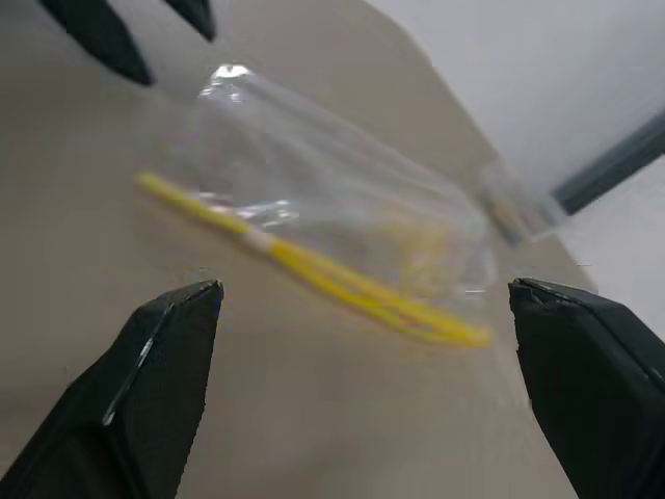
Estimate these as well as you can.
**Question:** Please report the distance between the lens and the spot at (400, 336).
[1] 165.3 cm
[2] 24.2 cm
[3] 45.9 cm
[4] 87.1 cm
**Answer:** 2

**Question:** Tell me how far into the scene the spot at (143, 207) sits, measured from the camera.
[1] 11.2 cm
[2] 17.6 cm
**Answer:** 2

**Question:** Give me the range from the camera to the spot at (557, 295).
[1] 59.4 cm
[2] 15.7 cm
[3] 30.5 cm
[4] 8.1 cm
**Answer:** 4

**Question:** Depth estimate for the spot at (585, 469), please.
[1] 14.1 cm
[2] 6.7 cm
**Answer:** 2

